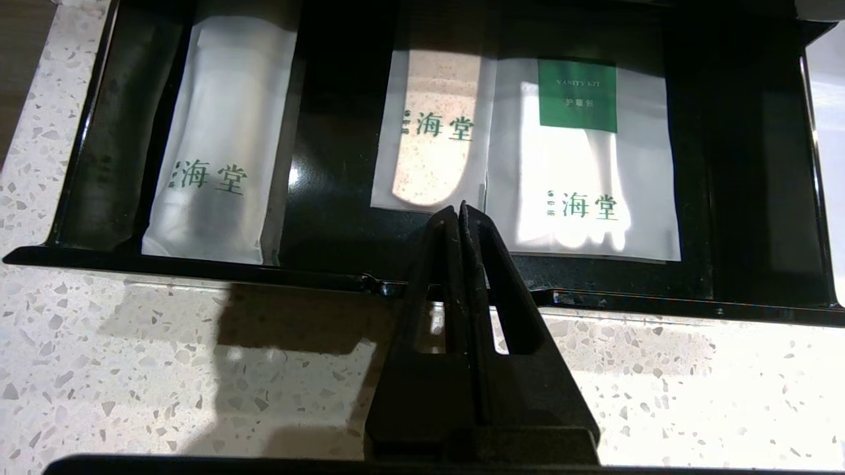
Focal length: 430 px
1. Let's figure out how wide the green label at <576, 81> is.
From the image, the width of the green label at <576, 81> is estimated at 1.1 inches.
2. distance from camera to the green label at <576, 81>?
The range from the camera to the green label at <576, 81> is 6.1 inches.
